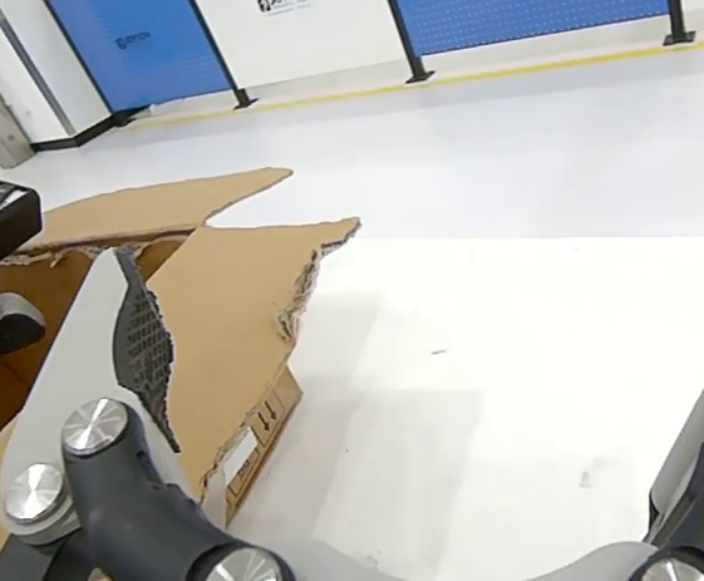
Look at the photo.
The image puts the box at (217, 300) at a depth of 0.34 m.
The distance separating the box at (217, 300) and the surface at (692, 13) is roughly 2.73 m.
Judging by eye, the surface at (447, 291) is 0.53 m from the camera.
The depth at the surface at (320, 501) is 0.43 m.
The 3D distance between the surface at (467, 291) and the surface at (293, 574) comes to 0.47 m.
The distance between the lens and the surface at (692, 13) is 2.27 m.
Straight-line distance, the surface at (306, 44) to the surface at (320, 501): 3.46 m.
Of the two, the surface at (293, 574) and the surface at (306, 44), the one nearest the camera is the surface at (293, 574).
